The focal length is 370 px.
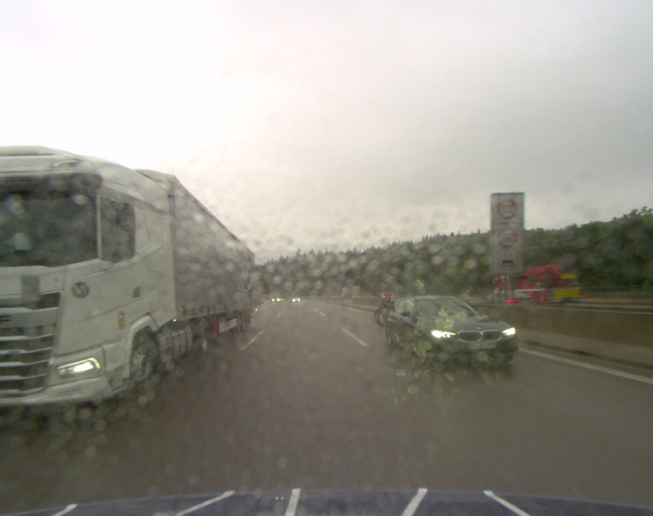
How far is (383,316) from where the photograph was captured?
11.6 meters

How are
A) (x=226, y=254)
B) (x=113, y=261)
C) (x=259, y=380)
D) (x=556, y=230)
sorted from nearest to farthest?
(x=113, y=261) → (x=259, y=380) → (x=226, y=254) → (x=556, y=230)

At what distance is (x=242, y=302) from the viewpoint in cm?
1524

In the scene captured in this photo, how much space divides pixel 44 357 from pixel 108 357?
70 cm

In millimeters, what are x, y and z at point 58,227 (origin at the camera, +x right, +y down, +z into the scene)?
(-4435, -493, 5855)

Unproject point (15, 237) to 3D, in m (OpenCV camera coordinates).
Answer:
(-5.42, -0.36, 6.11)

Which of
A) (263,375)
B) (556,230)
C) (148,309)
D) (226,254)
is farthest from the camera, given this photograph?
(556,230)

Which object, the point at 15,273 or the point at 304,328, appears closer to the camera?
the point at 15,273

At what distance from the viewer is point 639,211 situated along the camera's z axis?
65.2m

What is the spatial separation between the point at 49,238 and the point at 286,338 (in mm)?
9173

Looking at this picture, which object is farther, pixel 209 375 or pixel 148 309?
pixel 209 375

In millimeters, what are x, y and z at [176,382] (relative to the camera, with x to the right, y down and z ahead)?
(-3061, 2498, 7025)

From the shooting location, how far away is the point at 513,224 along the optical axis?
1408cm

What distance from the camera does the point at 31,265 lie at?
4394mm

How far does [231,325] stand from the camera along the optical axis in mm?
13075

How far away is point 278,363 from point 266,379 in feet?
5.99

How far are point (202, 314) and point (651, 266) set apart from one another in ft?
237

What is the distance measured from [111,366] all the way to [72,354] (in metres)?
0.58

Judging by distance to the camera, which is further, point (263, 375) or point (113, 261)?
point (263, 375)

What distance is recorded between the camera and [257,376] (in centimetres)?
751

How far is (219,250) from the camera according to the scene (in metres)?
11.4

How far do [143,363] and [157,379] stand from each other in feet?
1.99

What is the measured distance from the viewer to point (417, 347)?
9.71m
